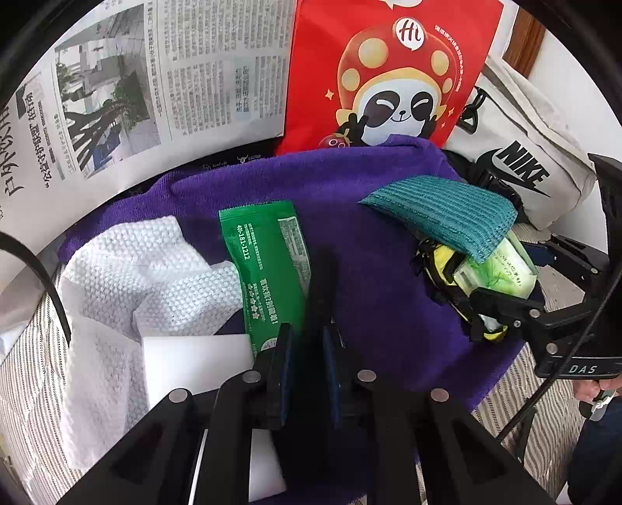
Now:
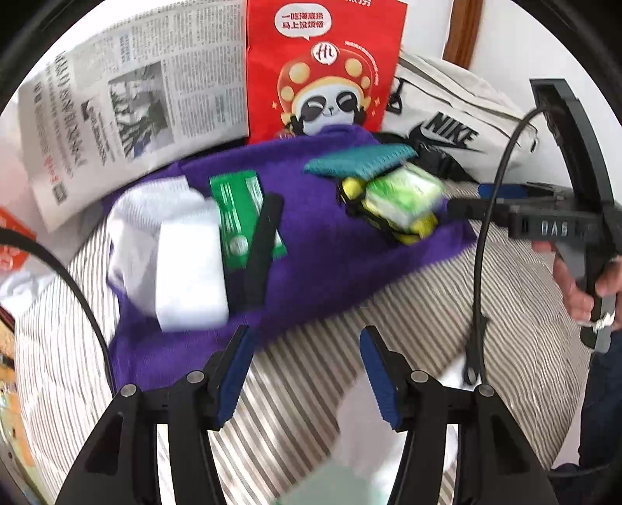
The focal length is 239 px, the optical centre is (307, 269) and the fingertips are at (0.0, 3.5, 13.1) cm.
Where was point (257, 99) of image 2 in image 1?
[305, 81]
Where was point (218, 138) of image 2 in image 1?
[234, 138]
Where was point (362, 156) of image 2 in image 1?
[464, 213]
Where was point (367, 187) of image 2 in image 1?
[464, 262]
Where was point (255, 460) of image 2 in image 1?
out of view
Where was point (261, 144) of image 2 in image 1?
[302, 155]
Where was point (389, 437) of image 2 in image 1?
out of view
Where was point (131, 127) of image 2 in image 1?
[87, 120]
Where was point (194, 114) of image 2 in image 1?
[196, 95]
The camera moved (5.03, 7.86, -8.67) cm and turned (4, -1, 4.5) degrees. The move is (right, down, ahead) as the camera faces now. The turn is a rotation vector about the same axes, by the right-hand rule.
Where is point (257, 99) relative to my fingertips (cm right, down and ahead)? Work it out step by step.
Same point in image 1: (305, 81)
Lens distortion: too large to triangulate
Estimated depth ≈ 23.1 cm
Right of the camera ≈ -6.0 cm
Down from the camera ≈ -20.8 cm
From the fingertips = (right, down, depth) − fingertips = (-6.0, -20.8, 23.1) − (0.0, 3.5, 13.1) = (-6.0, -24.3, 10.0) cm
Between the fingers? no
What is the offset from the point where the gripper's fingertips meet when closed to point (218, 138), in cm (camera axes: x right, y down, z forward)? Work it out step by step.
Same point in image 1: (234, 138)
Lens distortion: too large to triangulate
Estimated depth ≈ 24.4 cm
Right of the camera ≈ -10.8 cm
Down from the camera ≈ -16.0 cm
From the fingertips = (right, down, depth) − fingertips = (-10.8, -16.0, 24.4) − (0.0, 3.5, 13.1) = (-10.8, -19.5, 11.3) cm
Between the fingers? no
